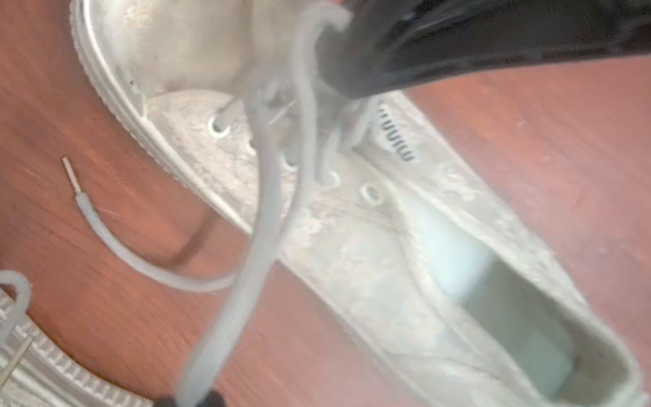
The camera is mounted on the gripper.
Who's closer to the camera, the spot at pixel (x=188, y=98) or the spot at pixel (x=640, y=303)?
=> The spot at pixel (x=188, y=98).
The spot at pixel (x=77, y=133) is how far from the camera, in cm?
=> 23 centimetres.
What's the range from the camera to the spot at pixel (x=217, y=197), in cm?
=> 20 centimetres.
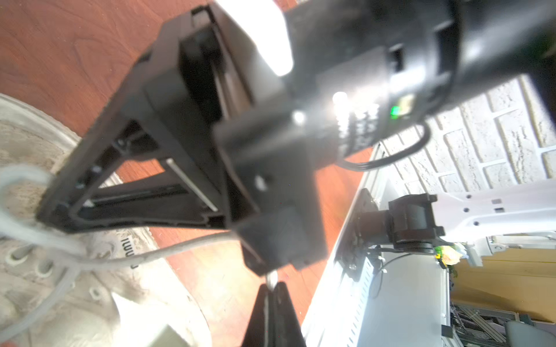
Who's closer to the camera, the spot at pixel (x=321, y=282) or the spot at pixel (x=405, y=179)?
=> The spot at pixel (x=321, y=282).
The spot at pixel (x=76, y=206) is how far from the camera, in cm?
=> 7 centimetres.
What's the range from the camera to the spot at pixel (x=361, y=206), in cm?
=> 43 centimetres.
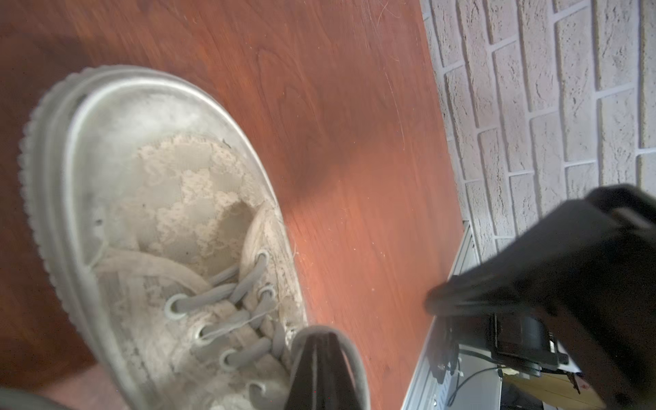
Who's closer to the camera, the spot at pixel (x=525, y=366) or the spot at pixel (x=223, y=374)?
=> The spot at pixel (x=223, y=374).
The spot at pixel (x=378, y=118) is how far from the camera, in cm?
=> 31 centimetres.
What's the range from the camera to the spot at pixel (x=493, y=67), in cm?
=> 47 centimetres.
